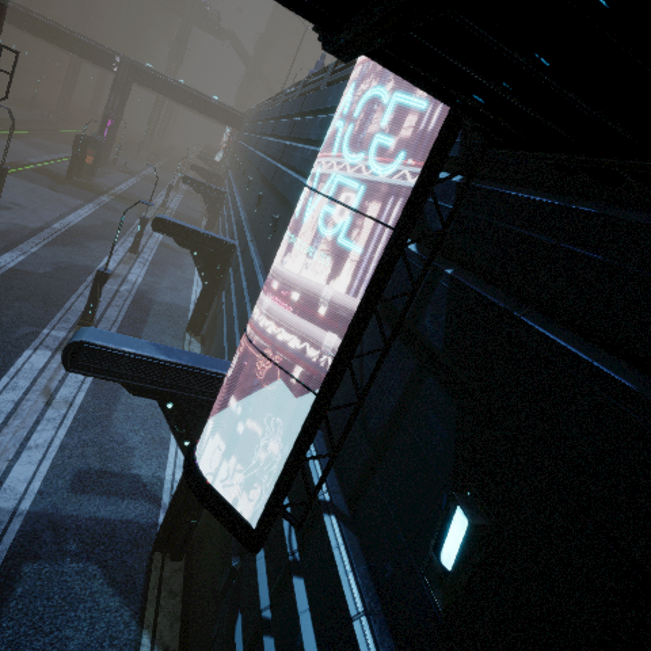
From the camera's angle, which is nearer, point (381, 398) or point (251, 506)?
point (381, 398)

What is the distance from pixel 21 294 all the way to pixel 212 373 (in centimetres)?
1402

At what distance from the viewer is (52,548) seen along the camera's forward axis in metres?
10.2

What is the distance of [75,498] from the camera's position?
1144cm

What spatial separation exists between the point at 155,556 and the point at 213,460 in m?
2.89

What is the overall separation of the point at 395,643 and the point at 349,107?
32.3 ft

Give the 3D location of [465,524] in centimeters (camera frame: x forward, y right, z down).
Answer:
(338, 108, 149)

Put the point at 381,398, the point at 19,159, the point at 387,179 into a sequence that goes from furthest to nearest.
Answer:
the point at 19,159, the point at 387,179, the point at 381,398

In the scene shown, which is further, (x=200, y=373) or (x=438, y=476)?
(x=200, y=373)

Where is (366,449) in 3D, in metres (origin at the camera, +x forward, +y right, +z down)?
(5.26, 0.51, 1.44)

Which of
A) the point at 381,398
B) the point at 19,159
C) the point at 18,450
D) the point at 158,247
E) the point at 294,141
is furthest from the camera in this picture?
the point at 19,159

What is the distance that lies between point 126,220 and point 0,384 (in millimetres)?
23852

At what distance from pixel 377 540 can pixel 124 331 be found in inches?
685

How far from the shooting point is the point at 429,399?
4417mm

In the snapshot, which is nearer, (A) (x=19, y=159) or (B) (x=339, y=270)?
(B) (x=339, y=270)

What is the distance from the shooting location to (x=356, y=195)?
719 cm

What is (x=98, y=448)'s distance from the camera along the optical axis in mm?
13099

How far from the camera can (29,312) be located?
1779 centimetres

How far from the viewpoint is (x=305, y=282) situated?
7.29 m

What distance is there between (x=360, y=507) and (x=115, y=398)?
41.2 ft

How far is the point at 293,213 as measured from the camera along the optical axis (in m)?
12.5

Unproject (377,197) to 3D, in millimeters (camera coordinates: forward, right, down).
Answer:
(6550, 824, -2008)

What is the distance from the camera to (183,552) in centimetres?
1092
